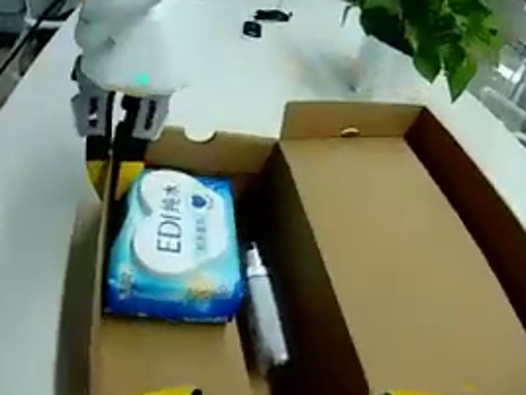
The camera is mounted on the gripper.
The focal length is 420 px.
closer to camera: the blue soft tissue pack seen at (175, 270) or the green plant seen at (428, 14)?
The blue soft tissue pack, I think.
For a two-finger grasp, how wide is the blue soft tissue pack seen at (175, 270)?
That'd be about 9 centimeters.
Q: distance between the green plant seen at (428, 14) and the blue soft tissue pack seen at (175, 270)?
Around 65 centimeters.
